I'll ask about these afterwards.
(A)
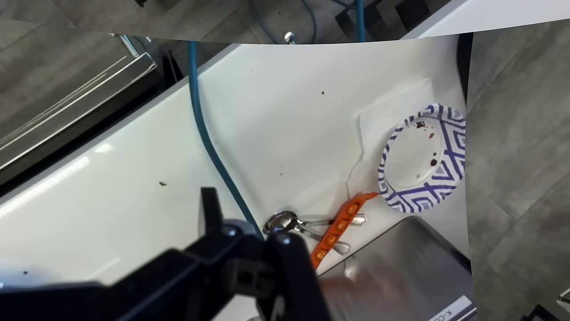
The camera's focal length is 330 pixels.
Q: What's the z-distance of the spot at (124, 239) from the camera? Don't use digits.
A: forty centimetres
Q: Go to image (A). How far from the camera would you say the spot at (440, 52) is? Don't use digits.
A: thirty-four centimetres
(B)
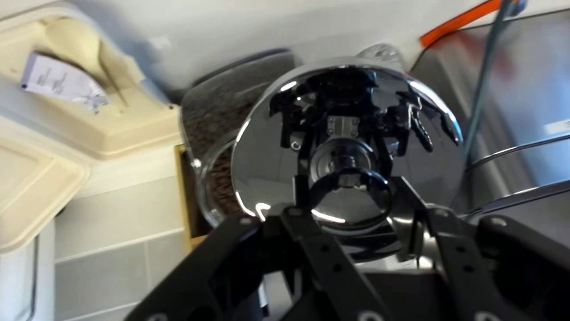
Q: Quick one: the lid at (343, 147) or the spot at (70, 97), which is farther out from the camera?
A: the spot at (70, 97)
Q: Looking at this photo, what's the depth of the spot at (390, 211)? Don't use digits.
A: sixteen centimetres
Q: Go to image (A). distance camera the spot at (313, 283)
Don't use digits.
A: eight centimetres
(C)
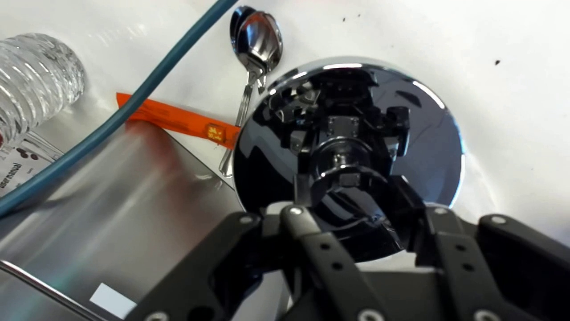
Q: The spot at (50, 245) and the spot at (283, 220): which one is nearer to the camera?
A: the spot at (283, 220)
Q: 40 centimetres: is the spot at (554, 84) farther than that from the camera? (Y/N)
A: N
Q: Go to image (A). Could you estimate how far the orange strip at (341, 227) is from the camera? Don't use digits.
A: forty-one centimetres
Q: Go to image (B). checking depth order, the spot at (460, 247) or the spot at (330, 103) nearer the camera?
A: the spot at (460, 247)
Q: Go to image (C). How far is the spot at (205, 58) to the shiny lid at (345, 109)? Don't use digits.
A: fifteen centimetres
